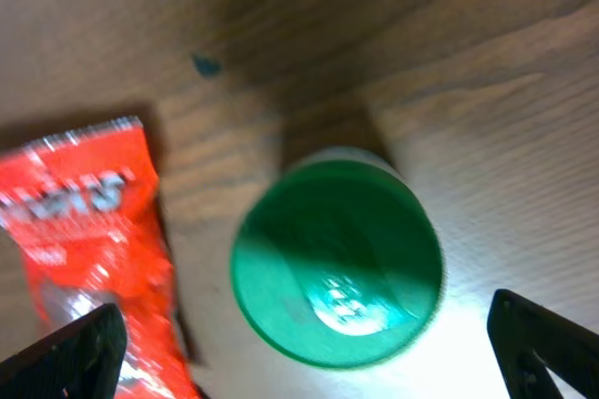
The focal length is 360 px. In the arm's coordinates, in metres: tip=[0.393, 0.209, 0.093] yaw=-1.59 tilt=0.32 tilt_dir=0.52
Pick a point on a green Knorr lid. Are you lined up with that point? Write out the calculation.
Green Knorr lid: pixel (337, 256)
Where the gripper would land: (303, 312)
Gap right in the picture: about 0.010 m
Gap up in the picture: about 0.017 m
Picture right, in the arm's axes = (cos(yaw), sin(yaw)) = (cos(-1.59), sin(-1.59)) = (-0.019, -1.000)
Picture up, in the arm's axes = (-sin(yaw), cos(yaw)) = (1.000, -0.019)
Move = gap right * picture right + gap up * picture up = 0.010 * (-0.019, -1.000) + 0.017 * (1.000, -0.019) = (0.017, -0.010) m
Target = tip + move = (0.393, 0.209) + (0.017, -0.010) = (0.410, 0.199) m
Distance to move = sqrt(0.017^2 + (-0.010)^2) = 0.01972 m
Lined up (within 0.02 m)? 0.01972 < 0.02, so yes
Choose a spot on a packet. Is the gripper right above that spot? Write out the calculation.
Packet: pixel (66, 192)
Where the gripper would land: (303, 312)
Gap right in the picture: about -0.132 m
Gap up in the picture: about 0.022 m
Picture right, in the arm's axes = (cos(yaw), sin(yaw)) = (cos(-1.59), sin(-1.59)) = (-0.019, -1.000)
Picture up, in the arm's axes = (-sin(yaw), cos(yaw)) = (1.000, -0.019)
Move = gap right * picture right + gap up * picture up = -0.132 * (-0.019, -1.000) + 0.022 * (1.000, -0.019) = (0.025, 0.132) m
Target = tip + move = (0.393, 0.209) + (0.025, 0.132) = (0.418, 0.341) m
Distance to move = sqrt(0.025^2 + 0.132^2) = 0.134 m
Lined up (within 0.02 m)? 0.134 >= 0.02, so no
